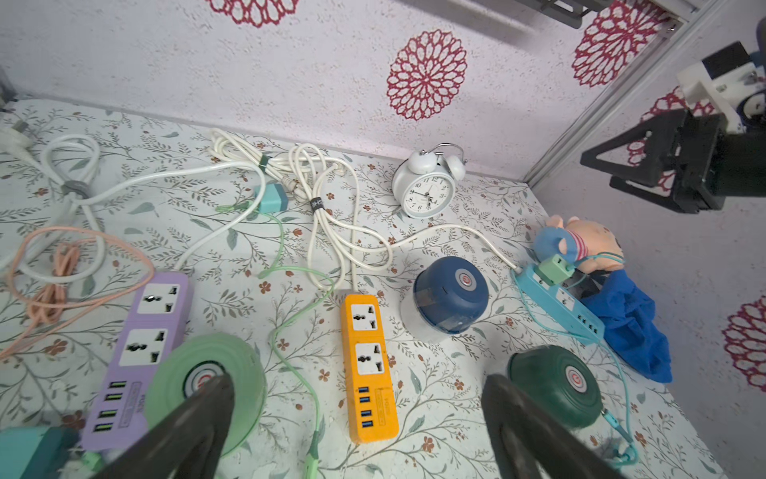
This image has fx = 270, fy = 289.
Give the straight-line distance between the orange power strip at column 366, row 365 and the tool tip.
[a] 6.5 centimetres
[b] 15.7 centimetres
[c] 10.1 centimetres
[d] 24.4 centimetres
[d]
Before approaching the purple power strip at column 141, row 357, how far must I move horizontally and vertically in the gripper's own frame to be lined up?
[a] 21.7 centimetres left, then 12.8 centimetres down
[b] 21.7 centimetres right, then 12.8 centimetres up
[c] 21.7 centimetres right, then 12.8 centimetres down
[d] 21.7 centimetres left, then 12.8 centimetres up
[a]
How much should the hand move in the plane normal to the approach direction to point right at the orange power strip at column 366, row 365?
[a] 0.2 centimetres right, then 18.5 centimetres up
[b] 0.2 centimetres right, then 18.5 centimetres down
[b]
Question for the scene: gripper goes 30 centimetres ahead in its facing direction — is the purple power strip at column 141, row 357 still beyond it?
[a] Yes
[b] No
[b]
